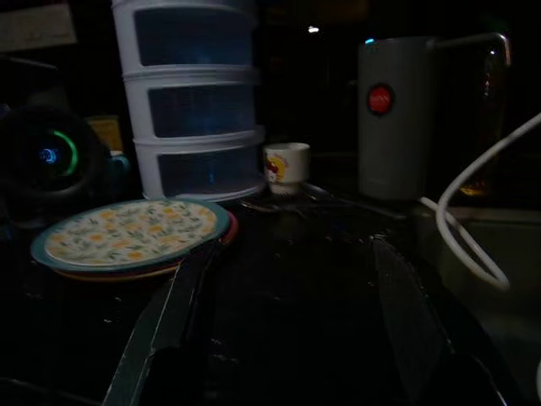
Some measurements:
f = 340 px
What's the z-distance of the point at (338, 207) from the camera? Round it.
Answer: ~52 centimeters
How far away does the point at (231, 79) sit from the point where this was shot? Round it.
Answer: ~52 centimeters
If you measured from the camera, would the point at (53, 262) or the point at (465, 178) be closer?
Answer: the point at (53, 262)
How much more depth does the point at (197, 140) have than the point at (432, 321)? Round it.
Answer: ~45 centimeters
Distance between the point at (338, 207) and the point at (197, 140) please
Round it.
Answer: ~24 centimeters
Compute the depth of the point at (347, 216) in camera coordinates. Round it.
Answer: ~48 centimeters
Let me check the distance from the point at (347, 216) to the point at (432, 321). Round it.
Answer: ~42 centimeters
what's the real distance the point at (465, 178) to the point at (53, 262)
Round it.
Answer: ~52 centimeters
